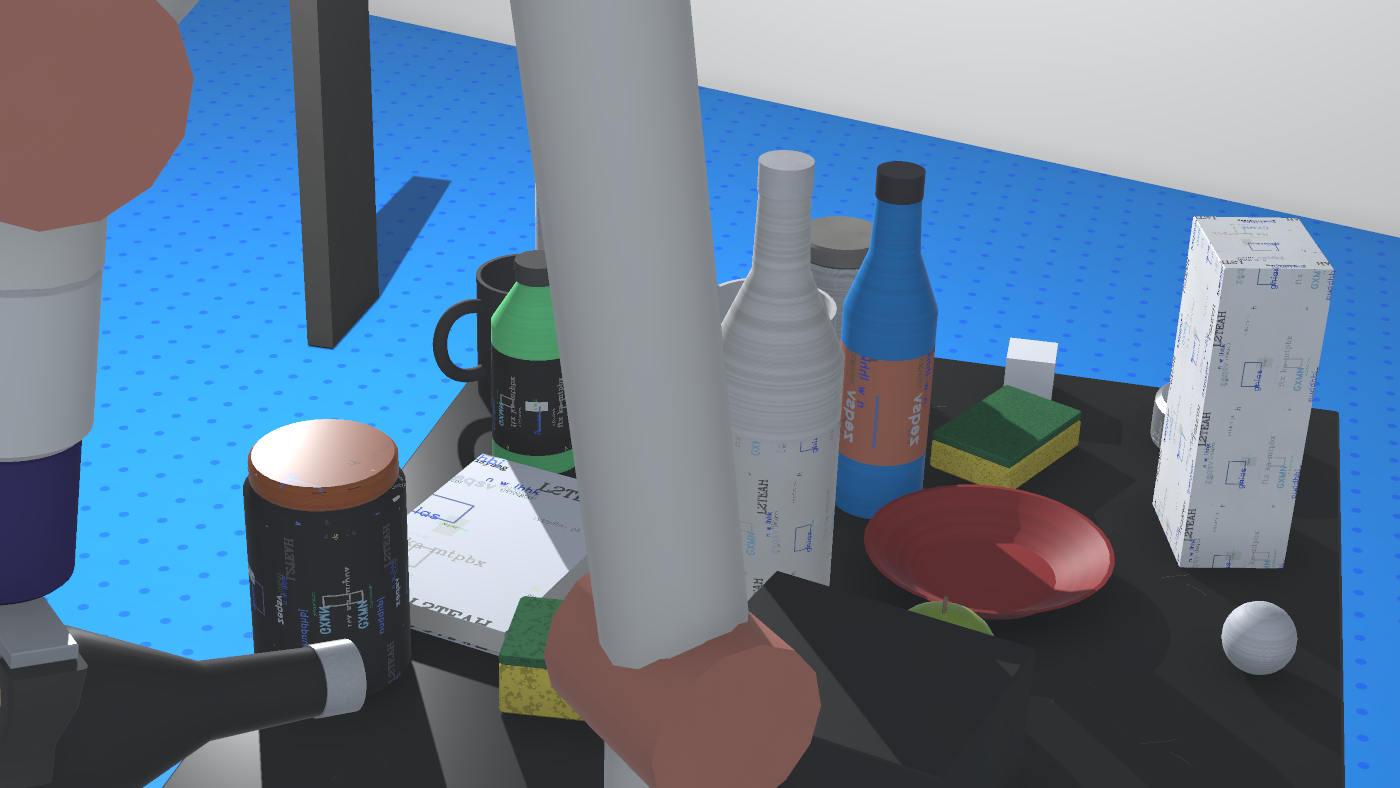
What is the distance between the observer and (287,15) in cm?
464.3

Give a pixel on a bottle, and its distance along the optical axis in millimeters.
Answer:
[529,374], 1473 millimeters

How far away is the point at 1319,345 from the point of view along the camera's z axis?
53.52 inches

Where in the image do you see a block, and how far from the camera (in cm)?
(1031,366), 160.9 cm

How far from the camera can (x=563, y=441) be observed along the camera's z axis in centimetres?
150.2

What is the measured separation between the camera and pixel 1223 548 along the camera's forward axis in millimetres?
1423

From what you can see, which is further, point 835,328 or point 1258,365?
point 835,328

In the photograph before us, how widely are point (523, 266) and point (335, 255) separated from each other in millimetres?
1831

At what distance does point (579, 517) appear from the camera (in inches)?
56.13

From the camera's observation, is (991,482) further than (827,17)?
No

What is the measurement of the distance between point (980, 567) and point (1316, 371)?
0.775 ft

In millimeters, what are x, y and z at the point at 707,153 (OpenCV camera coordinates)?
(13, -427, 4028)

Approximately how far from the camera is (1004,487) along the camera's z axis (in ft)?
4.805

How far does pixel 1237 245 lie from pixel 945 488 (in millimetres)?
243

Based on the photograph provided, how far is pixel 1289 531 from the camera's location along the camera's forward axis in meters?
1.419

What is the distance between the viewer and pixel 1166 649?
1.346 meters

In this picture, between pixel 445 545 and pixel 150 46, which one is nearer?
pixel 150 46

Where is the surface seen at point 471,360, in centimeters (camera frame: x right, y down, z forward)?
(-32.9, -4.8, 326.8)

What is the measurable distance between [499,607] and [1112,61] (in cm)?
280.0
